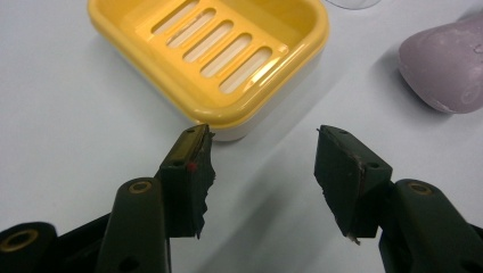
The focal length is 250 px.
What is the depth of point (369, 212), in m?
0.073
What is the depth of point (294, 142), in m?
0.143
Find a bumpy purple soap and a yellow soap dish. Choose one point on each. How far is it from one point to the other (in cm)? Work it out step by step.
Bumpy purple soap: pixel (447, 65), depth ≈ 11.9 cm
Yellow soap dish: pixel (211, 56), depth ≈ 16.0 cm
Offset in the image plane ≈ 12.1 cm
Depth offset = 16.0 - 11.9 = 4.1 cm
Total distance = sqrt(offset in the image plane^2 + depth offset^2) = sqrt(12.1^2 + 4.1^2) = 12.8 cm
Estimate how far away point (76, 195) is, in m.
0.146
